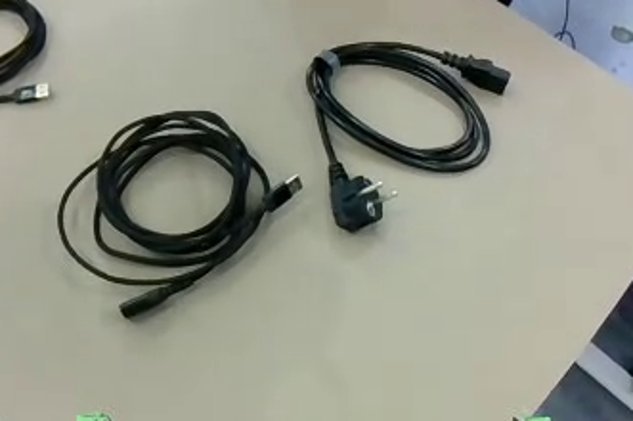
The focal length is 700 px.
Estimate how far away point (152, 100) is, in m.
0.59
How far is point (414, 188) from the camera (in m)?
0.54
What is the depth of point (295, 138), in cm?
56.5
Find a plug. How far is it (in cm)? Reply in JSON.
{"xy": [356, 199], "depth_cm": 50.7}
